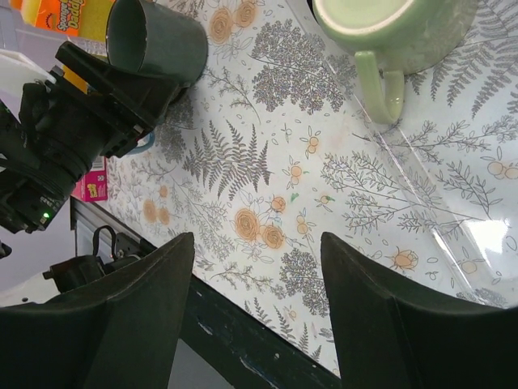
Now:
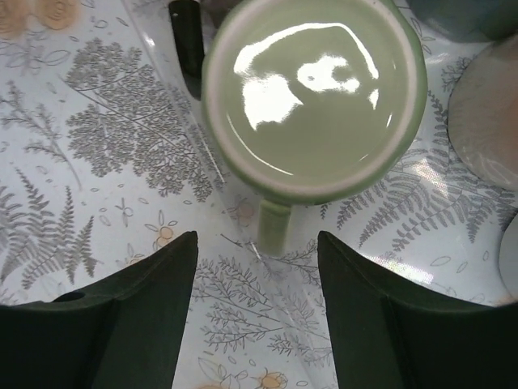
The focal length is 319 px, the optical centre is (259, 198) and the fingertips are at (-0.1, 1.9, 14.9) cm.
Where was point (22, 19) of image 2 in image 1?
[229, 28]
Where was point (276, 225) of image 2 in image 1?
[368, 74]
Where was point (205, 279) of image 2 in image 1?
[343, 173]
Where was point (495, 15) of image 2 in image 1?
out of view
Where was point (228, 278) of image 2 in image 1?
[360, 168]
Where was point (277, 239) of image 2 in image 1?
[376, 93]
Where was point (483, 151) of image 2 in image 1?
out of view
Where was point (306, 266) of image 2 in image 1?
[423, 145]
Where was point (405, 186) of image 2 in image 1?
[513, 49]
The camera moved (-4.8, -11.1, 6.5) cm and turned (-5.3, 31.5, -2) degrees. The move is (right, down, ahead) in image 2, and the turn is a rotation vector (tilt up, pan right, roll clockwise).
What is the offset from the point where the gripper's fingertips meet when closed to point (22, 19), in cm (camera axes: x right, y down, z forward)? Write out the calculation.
Match in image 1: (229, 28)
Lens distortion: small
Corrected for the turn = (229, 28) rotated by (5.3, -31.5, 2) degrees = (19, -67)
Disparity in y = -67 − 19 = -86 px
Pixels from centre = -67 − 198 = -265 px
Depth = (focal length × move down − pixels from centre × move ahead) ÷ disparity = (319 × (-11.1) − (-265) × 6.5) ÷ (-86) = (-3540.9 − (-1722.5)) ÷ (-86) = -1818.4 ÷ (-86) = 21.1 cm
Right of the camera ≈ -15.8 cm
Down from the camera ≈ -11.9 cm
Offset = (right, down, depth) − fingertips = (-15.8, -11.9, 21.1) − (-0.1, 1.9, 14.9) = (-15.7, -13.8, 6.2) cm
Between the fingers? no
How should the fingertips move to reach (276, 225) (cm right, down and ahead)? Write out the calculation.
Match in image 1: (368, 74)
Lens distortion: small
Corrected for the turn = (368, 74) rotated by (5.3, -31.5, 2) degrees = (193, 44)
Disparity in y = 44 − 225 = -181 px
Pixels from centre = 44 − 198 = -154 px
Depth = (focal length × move down − pixels from centre × move ahead) ÷ disparity = (319 × (-11.1) − (-154) × 6.5) ÷ (-181) = (-3540.9 − (-1001)) ÷ (-181) = -2539.9 ÷ (-181) = 14.0 cm
Right of the camera = (x − centre x) × depth ÷ focal length = (276 − 259) × 14.0 ÷ 319 = 0.7 cm
Down from the camera = (y − centre y) × depth ÷ focal length = (225 − 198) × 14.0 ÷ 319 = 1.2 cm
Offset = (right, down, depth) − fingertips = (0.7, 1.2, 14.0) − (-0.1, 1.9, 14.9) = (0.8, -0.7, -0.9) cm
Between the fingers? maybe
